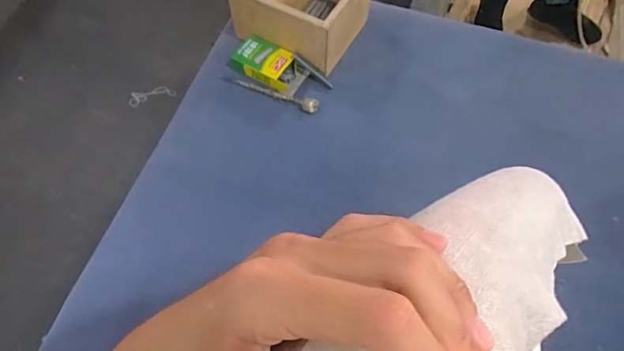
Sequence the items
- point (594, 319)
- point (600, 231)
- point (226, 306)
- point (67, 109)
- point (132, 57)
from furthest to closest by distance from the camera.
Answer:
1. point (132, 57)
2. point (67, 109)
3. point (600, 231)
4. point (594, 319)
5. point (226, 306)

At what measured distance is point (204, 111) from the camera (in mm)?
843

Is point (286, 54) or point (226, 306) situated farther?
point (286, 54)

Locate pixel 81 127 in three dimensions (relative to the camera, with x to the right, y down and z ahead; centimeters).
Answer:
(-87.4, -18.1, 167.4)

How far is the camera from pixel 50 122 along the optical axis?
1667 millimetres

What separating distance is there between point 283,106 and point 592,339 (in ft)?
2.115

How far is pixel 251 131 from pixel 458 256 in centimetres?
66.6

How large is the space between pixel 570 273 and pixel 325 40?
1.884 feet

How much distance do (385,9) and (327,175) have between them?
0.450 metres

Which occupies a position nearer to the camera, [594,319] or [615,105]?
[594,319]

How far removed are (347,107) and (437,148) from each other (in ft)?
0.606

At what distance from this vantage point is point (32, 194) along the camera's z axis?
5.215 feet

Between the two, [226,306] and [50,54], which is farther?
[50,54]

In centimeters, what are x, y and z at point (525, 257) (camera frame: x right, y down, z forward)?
(11.5, 4.4, 23.8)

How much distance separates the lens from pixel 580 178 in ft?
2.648

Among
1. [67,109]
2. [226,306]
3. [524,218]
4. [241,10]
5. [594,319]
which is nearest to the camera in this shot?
[226,306]

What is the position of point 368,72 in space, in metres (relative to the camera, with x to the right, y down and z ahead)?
(0.114, -0.209, 0.893)

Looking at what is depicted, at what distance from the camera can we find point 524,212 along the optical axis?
285mm

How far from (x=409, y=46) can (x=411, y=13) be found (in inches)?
4.20

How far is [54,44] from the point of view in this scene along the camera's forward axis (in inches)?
72.69

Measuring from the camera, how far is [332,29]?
0.814 metres

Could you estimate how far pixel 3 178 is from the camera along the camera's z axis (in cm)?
160.5

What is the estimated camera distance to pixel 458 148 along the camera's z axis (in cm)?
80.7
